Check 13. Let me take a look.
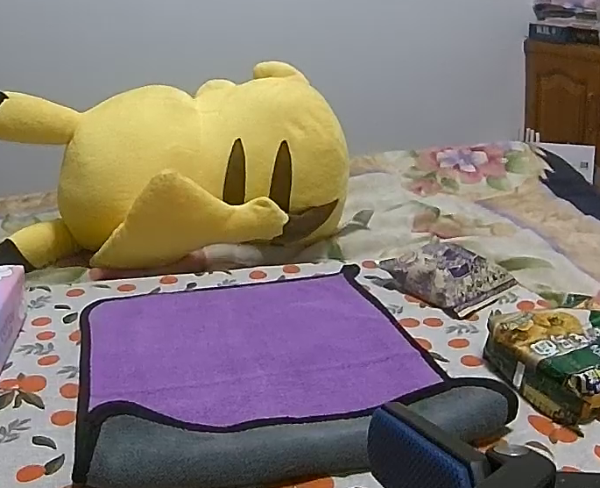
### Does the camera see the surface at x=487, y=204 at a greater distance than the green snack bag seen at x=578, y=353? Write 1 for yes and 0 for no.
1

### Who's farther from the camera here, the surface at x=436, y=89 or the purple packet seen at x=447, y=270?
The surface at x=436, y=89

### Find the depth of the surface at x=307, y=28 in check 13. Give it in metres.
Around 1.88 meters

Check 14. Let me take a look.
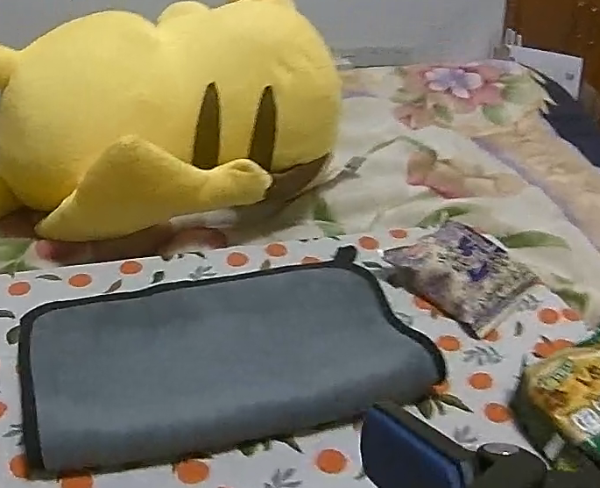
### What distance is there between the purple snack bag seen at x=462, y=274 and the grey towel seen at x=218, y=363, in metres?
Around 0.24 meters

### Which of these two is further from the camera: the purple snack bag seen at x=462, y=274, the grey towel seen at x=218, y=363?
The purple snack bag

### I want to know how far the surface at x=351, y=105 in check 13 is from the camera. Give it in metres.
Around 2.00 meters

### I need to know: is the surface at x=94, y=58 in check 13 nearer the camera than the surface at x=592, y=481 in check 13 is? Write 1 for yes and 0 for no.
0

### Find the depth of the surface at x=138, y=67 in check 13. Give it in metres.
Around 1.78 meters

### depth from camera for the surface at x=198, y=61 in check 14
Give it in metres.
Around 0.67 meters

